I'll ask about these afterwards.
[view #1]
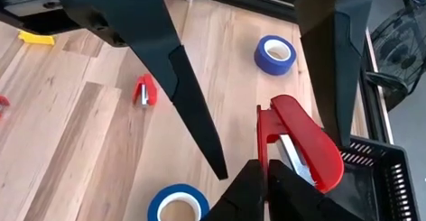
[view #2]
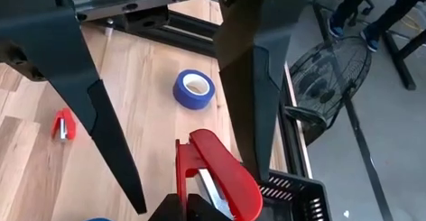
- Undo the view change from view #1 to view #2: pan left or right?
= left
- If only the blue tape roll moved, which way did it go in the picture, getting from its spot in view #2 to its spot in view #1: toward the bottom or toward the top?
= toward the top
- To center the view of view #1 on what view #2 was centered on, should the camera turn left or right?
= right
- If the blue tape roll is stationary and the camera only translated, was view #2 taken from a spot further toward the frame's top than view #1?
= yes
